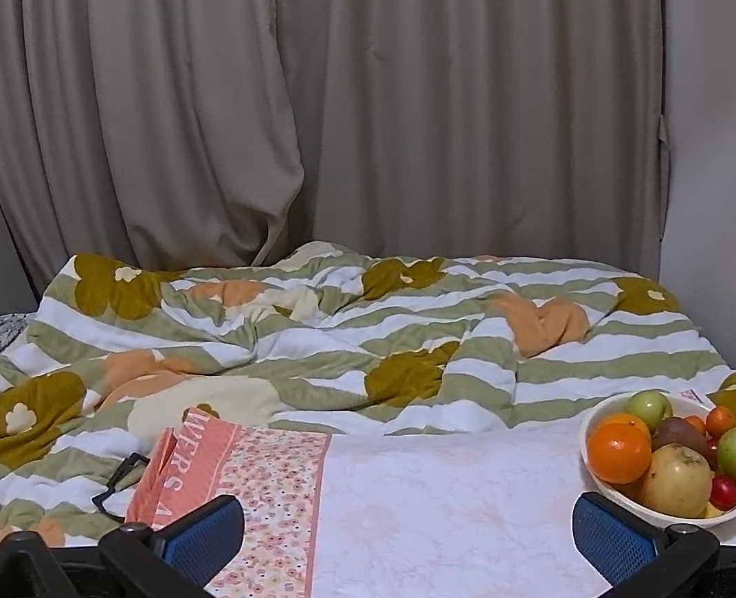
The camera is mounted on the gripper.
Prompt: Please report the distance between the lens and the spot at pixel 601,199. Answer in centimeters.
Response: 153.6 cm

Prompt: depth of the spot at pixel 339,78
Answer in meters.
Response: 1.365 m

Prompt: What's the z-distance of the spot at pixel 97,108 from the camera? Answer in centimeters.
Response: 135.1 cm

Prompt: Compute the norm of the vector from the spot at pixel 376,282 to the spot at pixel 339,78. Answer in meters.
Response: 0.601 m

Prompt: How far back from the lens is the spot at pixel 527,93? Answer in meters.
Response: 1.393 m

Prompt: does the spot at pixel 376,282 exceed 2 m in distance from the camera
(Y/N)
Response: N

